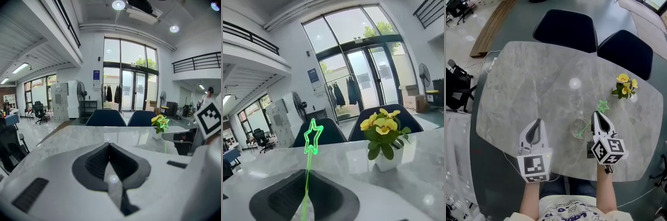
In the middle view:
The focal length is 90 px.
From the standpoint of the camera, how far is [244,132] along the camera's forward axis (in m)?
3.51

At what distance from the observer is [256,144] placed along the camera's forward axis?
3139mm

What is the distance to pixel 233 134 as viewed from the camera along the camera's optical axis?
3204 mm

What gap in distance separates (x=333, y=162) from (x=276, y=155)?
15.38 inches

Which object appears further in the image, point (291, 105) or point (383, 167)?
point (291, 105)

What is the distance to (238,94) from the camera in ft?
7.95

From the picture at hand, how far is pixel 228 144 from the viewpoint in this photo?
263.9 centimetres

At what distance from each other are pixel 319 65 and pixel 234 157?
470.9 cm

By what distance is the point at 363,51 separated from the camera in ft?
10.36

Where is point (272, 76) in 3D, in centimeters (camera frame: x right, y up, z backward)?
(-227.7, 146.9, -292.4)

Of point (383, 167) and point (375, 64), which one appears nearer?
point (383, 167)

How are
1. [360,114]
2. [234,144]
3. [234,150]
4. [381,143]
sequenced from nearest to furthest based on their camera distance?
[381,143] → [360,114] → [234,150] → [234,144]

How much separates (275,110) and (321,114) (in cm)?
170.2

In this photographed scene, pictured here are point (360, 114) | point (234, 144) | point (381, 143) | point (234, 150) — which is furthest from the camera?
point (234, 144)

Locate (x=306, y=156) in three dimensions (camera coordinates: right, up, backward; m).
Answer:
(-0.121, -0.218, -0.374)

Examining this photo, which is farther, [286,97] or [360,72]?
[360,72]

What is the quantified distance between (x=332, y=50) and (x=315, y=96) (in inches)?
71.95

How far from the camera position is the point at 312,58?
2.95 meters

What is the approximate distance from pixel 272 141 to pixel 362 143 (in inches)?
168.36

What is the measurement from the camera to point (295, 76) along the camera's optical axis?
119.07 inches

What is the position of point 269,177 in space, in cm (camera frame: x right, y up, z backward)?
(-25.7, -27.7, -23.8)

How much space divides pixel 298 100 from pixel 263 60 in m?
1.36

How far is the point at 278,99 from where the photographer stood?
3.17 meters
